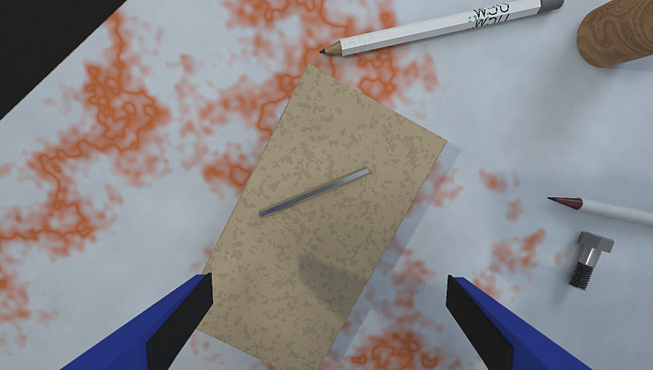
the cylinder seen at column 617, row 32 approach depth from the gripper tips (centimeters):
7.8
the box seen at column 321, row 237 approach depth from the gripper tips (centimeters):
6.0
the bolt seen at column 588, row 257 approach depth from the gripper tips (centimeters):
9.1
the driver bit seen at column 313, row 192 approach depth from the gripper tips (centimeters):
5.7
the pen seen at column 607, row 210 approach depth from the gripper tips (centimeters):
9.5
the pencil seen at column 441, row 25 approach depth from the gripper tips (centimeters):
9.5
